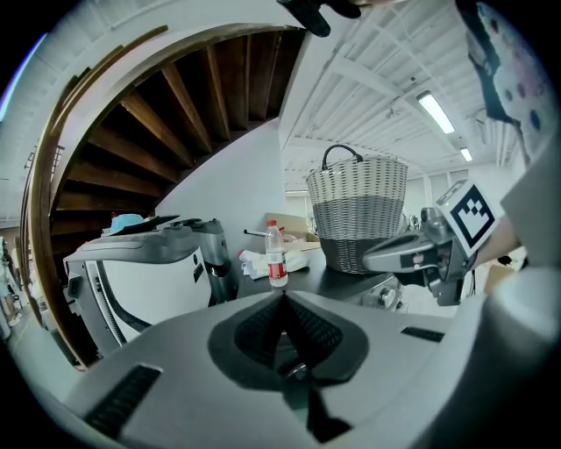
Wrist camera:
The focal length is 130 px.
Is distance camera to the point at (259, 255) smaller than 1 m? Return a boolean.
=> true
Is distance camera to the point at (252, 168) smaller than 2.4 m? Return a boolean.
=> true
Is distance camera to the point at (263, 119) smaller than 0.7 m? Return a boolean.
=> false
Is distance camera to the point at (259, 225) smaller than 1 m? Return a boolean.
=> false
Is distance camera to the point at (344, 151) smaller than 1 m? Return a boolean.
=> false
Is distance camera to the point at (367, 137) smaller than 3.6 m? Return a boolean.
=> true
